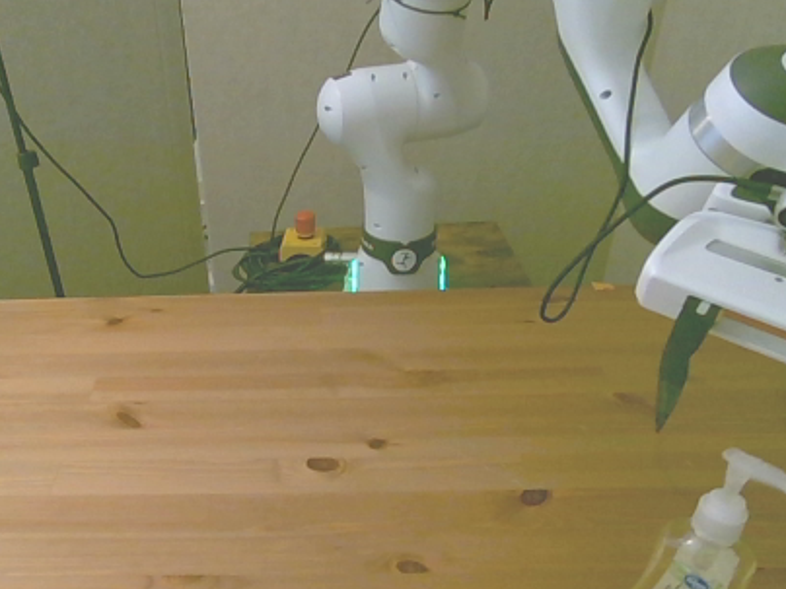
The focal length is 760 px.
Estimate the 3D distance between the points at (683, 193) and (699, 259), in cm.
10.7
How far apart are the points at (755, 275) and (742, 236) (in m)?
0.03
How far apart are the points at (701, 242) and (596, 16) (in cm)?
25.4
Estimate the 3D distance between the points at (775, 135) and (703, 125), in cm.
5.0
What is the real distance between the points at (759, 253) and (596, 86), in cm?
24.3
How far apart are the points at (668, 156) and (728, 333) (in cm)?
17.0
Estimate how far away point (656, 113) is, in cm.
67.1
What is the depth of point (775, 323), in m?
0.48
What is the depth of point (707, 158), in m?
0.57
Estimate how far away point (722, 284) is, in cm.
49.8
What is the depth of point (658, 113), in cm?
67.1
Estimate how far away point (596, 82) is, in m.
0.68
